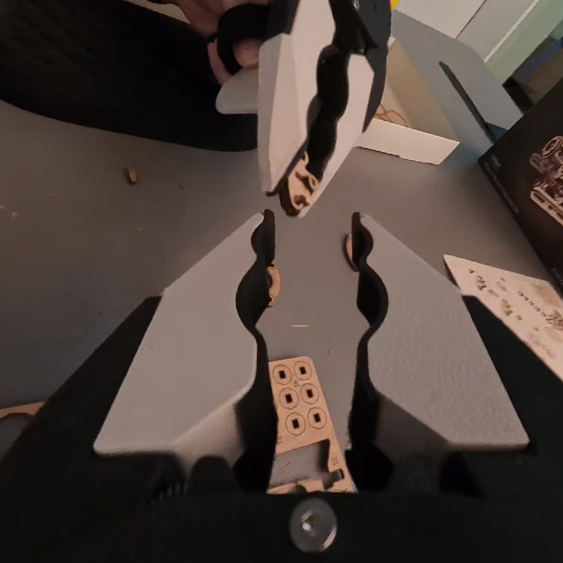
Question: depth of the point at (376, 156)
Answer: 36.0 cm

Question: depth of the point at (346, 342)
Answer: 23.8 cm

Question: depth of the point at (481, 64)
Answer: 68.7 cm

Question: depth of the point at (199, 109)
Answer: 26.2 cm

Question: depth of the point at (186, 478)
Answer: 7.1 cm

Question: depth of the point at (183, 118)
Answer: 25.4 cm

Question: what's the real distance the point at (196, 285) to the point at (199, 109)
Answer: 20.3 cm

